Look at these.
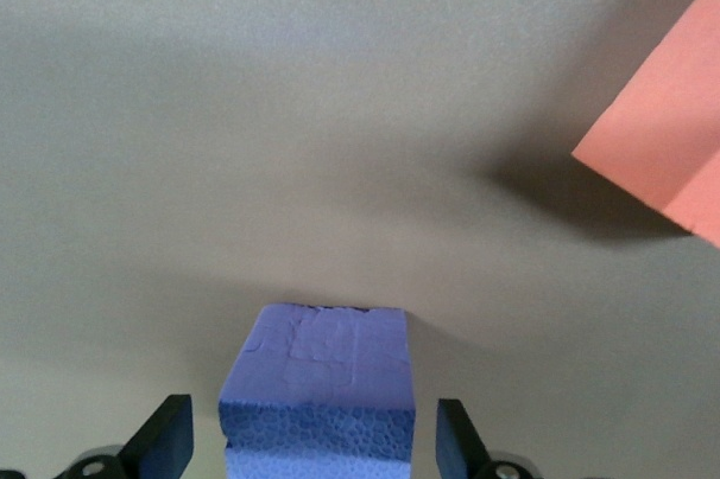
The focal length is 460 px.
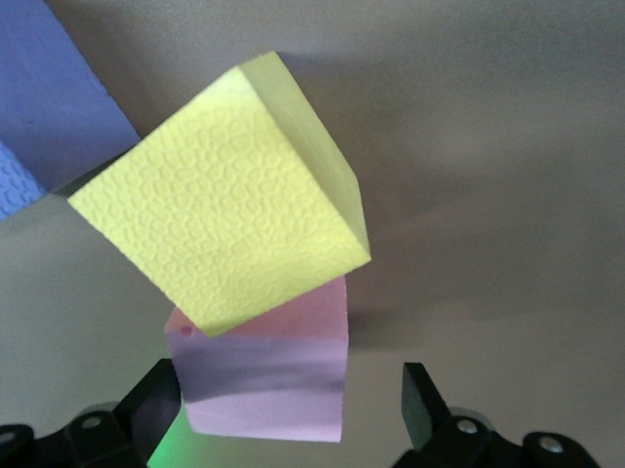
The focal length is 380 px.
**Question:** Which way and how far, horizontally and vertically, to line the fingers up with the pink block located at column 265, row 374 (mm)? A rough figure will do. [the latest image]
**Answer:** 8 mm to the left / 16 mm up.

